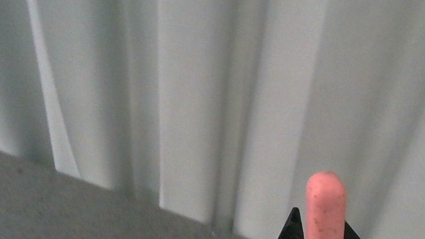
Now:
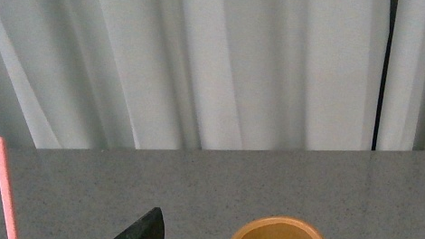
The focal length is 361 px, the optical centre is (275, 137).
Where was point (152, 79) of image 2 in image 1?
[196, 145]
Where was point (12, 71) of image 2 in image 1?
[45, 90]
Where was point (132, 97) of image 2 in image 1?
[168, 156]
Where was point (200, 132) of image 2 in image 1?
[236, 210]
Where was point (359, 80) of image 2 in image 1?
out of view
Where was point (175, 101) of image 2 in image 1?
[218, 171]
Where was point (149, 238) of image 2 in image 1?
on the gripper
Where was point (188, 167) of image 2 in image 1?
out of view
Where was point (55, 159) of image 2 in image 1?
[68, 194]
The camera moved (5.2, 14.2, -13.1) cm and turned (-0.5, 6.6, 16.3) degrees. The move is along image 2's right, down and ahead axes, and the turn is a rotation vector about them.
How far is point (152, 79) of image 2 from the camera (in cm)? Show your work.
In image 1: (196, 145)
Lens distortion: small
Corrected for the turn = (196, 145) rotated by (0.5, -6.6, -16.3) degrees = (157, 171)
Disparity in y = 171 − 79 = 92 px
Pixels from centre = 171 − 137 = 34 px
Depth = (focal length × move down − pixels from centre × move ahead) / disparity = (361 × 14.2 − 34 × (-13.1)) / 92 = (5126.2 − (-445.4)) / 92 = 5571.6 / 92 = 60.6 cm
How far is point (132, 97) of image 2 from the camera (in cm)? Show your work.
In image 1: (168, 156)
Lens distortion: small
Corrected for the turn = (168, 156) rotated by (0.5, -6.6, -16.3) degrees = (131, 190)
Disparity in y = 190 − 97 = 93 px
Pixels from centre = 190 − 137 = 53 px
Depth = (focal length × move down − pixels from centre × move ahead) / disparity = (361 × 14.2 − 53 × (-13.1)) / 93 = (5126.2 − (-694.3)) / 93 = 5820.5 / 93 = 62.6 cm
